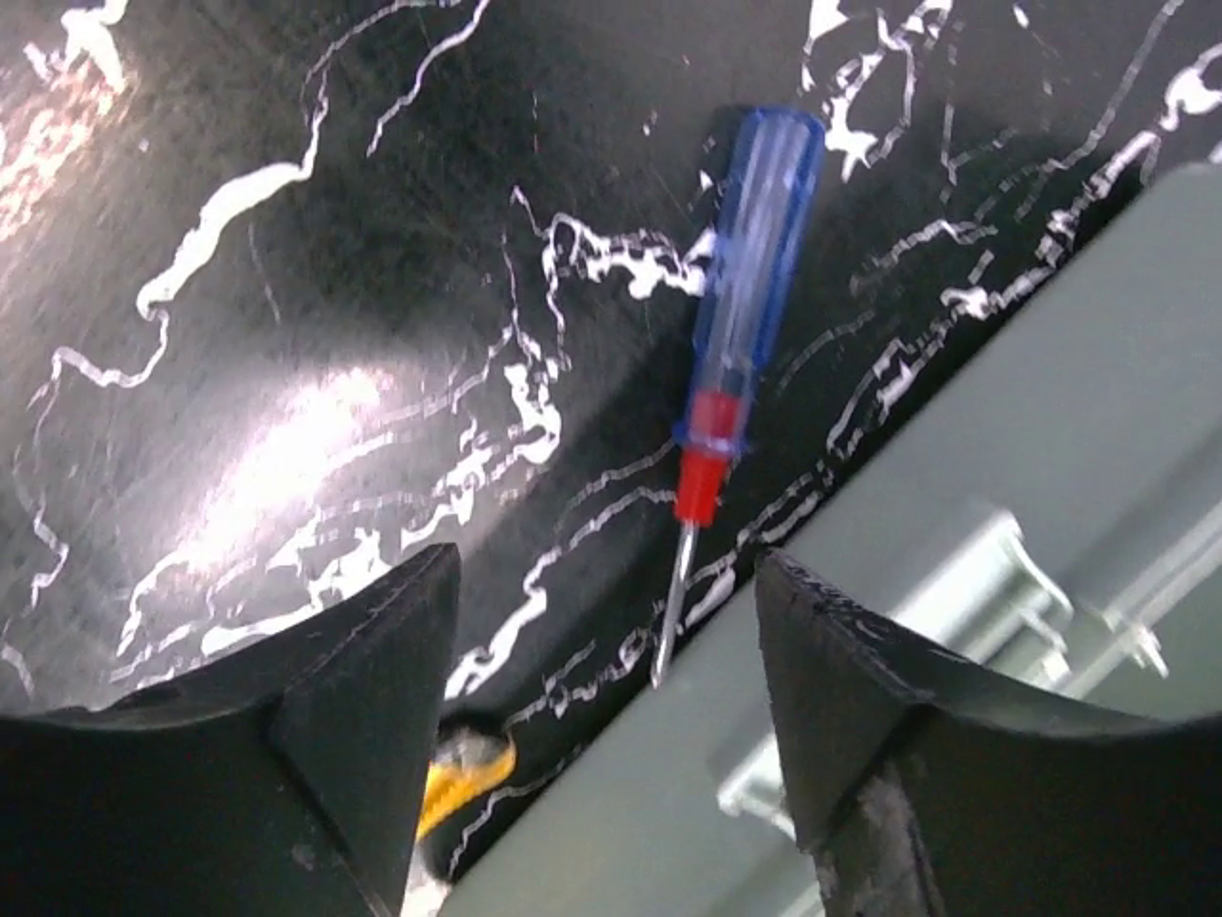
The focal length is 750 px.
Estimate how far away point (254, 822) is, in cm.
6.6
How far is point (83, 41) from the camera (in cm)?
14.6
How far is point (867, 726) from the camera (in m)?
0.08
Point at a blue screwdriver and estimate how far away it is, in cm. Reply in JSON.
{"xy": [778, 148], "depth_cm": 19.1}
